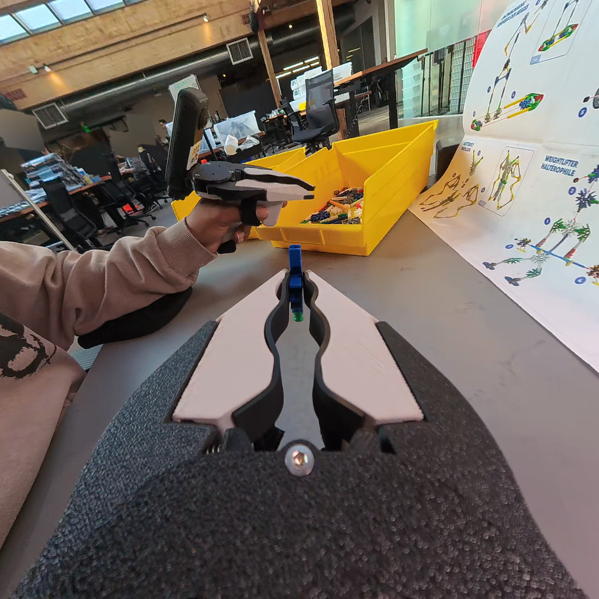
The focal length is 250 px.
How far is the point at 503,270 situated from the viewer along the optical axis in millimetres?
257

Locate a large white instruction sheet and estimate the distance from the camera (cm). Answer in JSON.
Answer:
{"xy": [534, 201], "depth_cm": 26.1}

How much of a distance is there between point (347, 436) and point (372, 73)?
3.513 meters

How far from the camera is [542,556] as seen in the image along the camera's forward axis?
0.043 metres

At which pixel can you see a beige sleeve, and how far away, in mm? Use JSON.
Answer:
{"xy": [107, 275], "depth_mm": 363}

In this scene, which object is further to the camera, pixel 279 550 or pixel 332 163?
pixel 332 163

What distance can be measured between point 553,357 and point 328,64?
235.03 inches

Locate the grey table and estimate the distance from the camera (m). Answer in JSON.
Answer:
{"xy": [454, 324], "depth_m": 0.225}

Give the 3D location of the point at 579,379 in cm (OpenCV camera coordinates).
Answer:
(18.3, 5.2, 16.4)

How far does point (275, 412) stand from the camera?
0.074 m

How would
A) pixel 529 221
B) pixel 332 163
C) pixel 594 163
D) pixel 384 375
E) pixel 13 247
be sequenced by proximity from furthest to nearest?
pixel 332 163
pixel 13 247
pixel 529 221
pixel 594 163
pixel 384 375

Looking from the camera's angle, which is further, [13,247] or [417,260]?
[13,247]

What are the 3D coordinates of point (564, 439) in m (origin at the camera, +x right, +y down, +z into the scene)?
(0.151, 0.080, 0.144)

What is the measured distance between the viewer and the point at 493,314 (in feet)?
0.725

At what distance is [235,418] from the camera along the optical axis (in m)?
0.064

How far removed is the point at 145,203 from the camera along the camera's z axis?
4559 millimetres

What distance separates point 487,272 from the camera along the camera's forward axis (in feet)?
0.860

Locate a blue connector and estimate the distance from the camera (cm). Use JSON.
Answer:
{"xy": [294, 279], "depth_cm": 13.4}

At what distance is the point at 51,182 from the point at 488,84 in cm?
396.0

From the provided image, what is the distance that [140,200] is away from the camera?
14.546 feet

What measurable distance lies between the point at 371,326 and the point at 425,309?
0.182 metres
